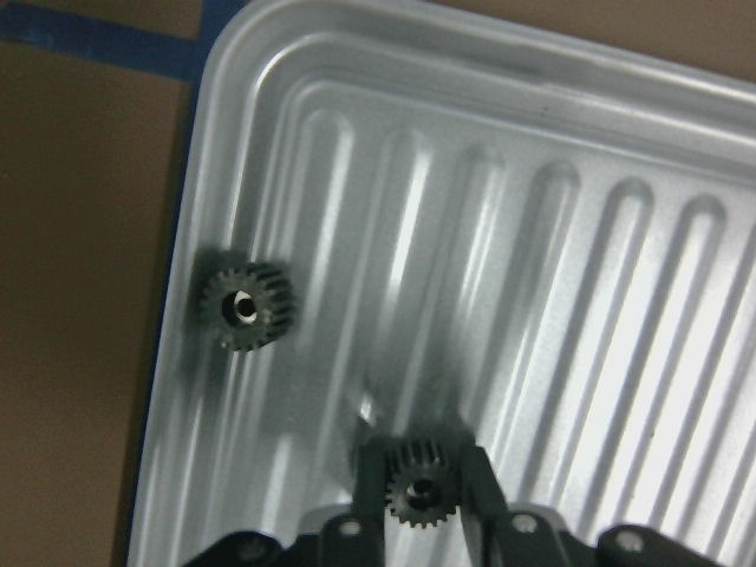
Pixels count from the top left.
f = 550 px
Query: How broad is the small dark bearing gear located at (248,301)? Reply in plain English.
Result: The small dark bearing gear located at (248,301) has a width of 2.2 cm.
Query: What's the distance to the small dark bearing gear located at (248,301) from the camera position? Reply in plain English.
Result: The camera sees the small dark bearing gear located at (248,301) at a depth of 14.0 cm.
